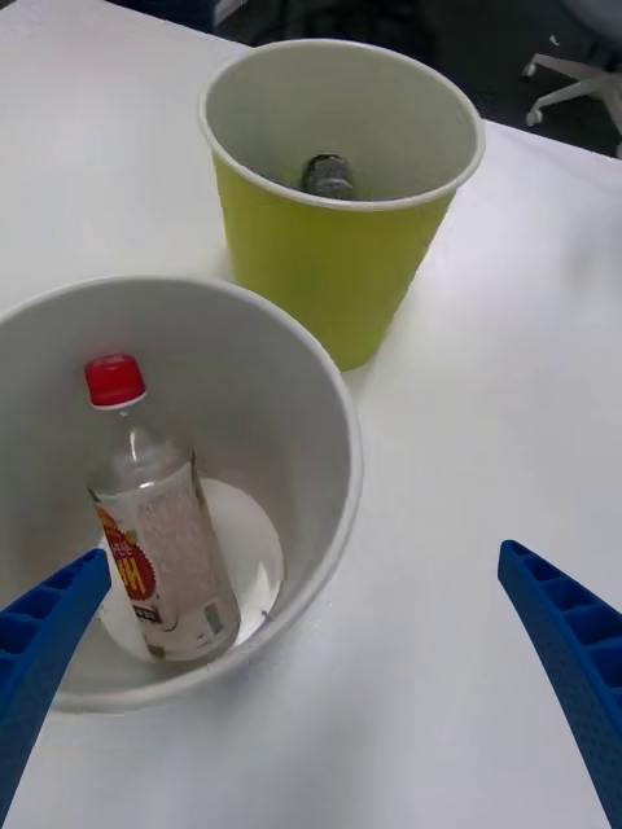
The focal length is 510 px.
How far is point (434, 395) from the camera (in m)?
0.524
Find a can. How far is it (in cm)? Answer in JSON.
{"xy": [329, 174], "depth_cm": 45.9}
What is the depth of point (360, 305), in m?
0.421
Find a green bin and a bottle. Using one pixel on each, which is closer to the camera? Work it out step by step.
Green bin: at (329, 261), depth ≈ 36.4 cm
Bottle: at (157, 530), depth ≈ 28.0 cm
Comparison: 28.0 < 36.4
Closer to the camera: bottle
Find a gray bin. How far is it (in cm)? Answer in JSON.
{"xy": [294, 374], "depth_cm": 27.3}
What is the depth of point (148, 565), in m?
0.284
